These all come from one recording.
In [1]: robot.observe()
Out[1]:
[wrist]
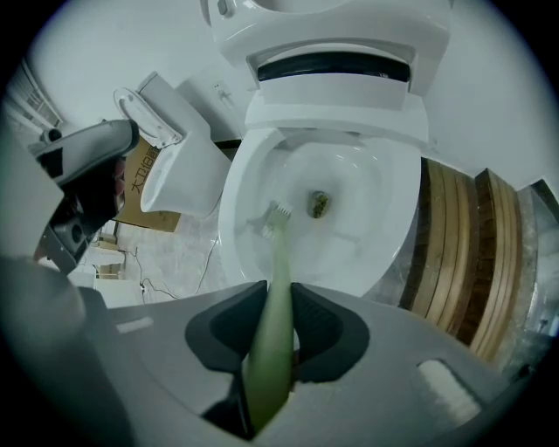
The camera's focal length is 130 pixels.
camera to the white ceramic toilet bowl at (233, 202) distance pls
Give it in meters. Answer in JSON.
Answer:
{"result_m": 0.275}
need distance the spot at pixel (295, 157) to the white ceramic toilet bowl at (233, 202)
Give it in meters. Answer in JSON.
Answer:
{"result_m": 0.235}
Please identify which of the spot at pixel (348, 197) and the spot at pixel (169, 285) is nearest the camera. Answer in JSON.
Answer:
{"result": "spot at pixel (348, 197)"}
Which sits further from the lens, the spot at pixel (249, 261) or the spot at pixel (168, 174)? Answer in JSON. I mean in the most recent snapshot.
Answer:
{"result": "spot at pixel (168, 174)"}
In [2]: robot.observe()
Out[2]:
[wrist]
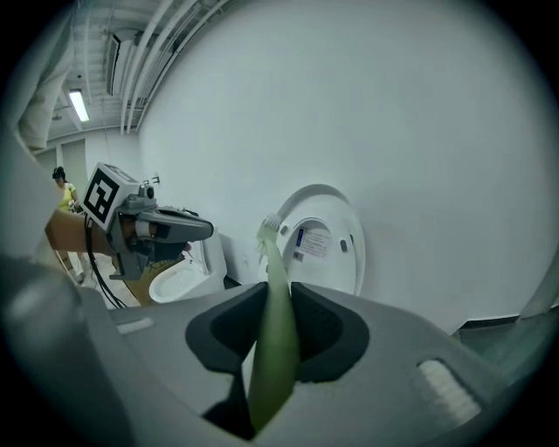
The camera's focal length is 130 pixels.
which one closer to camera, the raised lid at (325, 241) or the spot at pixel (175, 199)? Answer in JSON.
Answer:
{"result": "raised lid at (325, 241)"}
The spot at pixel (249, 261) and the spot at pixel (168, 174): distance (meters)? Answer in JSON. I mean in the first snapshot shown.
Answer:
{"result_m": 0.588}
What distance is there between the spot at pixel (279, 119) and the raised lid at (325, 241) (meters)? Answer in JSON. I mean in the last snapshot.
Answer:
{"result_m": 0.552}
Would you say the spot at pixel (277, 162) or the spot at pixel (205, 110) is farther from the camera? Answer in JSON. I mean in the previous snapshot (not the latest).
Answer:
{"result": "spot at pixel (205, 110)"}
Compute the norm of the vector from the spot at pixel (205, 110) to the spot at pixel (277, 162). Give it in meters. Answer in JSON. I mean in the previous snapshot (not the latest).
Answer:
{"result_m": 0.637}
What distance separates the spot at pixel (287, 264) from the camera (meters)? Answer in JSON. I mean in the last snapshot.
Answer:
{"result_m": 0.572}
